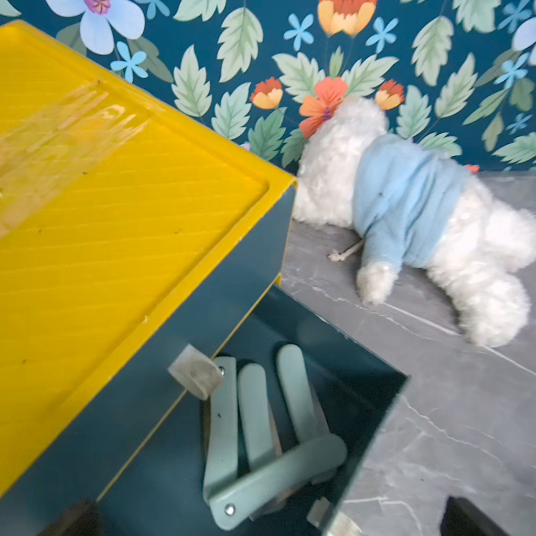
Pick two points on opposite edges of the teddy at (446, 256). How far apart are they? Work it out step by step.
True size ≈ 29.5 cm
Edge pixels: (302, 154), (528, 314)
Size in pixels = sqrt((528 - 302)^2 + (314 - 154)^2) = 277 px
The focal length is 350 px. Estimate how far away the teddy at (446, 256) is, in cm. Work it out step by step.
Depth = focal length * true size / size in pixels = 350 * 29.5 / 277 = 37.3 cm
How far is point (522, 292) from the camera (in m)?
0.375
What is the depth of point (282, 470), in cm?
23.3
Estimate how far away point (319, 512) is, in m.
0.212
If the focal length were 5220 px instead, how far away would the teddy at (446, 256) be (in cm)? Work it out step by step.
Depth = focal length * true size / size in pixels = 5220 * 29.5 / 277 = 555.9 cm
